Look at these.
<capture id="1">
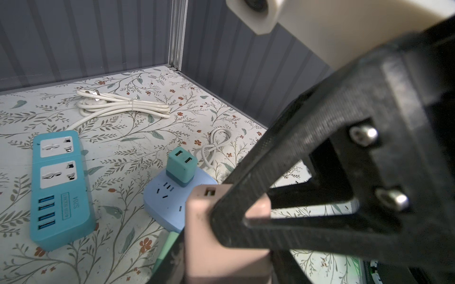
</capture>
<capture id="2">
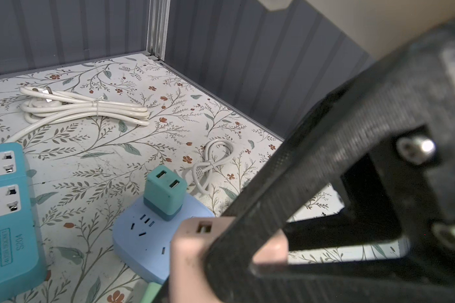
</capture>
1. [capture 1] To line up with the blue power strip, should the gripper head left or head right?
left
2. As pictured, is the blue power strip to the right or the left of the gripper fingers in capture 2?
left
